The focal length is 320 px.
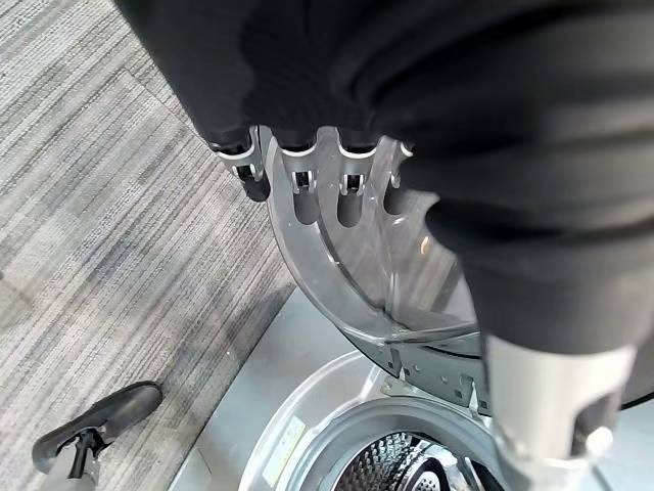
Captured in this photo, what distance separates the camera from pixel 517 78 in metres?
0.047

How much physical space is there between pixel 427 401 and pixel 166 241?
0.467 metres

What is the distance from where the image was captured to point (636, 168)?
50 mm

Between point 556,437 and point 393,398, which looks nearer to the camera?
point 556,437

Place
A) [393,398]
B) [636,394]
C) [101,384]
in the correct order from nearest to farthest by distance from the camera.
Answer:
[636,394], [393,398], [101,384]

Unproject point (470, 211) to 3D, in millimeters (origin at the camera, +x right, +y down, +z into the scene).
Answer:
(27, -10, 63)

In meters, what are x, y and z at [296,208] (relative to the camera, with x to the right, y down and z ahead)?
(-0.022, -0.031, 0.181)

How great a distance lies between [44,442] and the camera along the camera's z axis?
44.6cm

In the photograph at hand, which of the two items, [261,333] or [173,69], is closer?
[173,69]

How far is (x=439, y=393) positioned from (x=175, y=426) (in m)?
0.493

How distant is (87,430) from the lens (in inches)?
18.00

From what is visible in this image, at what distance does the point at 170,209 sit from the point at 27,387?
328 mm

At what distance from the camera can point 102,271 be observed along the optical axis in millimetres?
493

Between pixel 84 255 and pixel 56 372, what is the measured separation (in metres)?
0.180

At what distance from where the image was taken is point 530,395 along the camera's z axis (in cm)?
7.3

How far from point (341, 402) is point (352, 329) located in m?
0.144

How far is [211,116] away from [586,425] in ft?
0.389

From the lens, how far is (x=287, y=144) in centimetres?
13.2

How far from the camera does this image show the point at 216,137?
105 mm

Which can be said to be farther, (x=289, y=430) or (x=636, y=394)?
(x=289, y=430)

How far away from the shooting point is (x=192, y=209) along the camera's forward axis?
55.3 cm

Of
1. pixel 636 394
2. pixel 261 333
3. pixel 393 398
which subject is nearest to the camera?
pixel 636 394

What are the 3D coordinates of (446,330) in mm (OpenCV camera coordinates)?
(104, 64, 299)
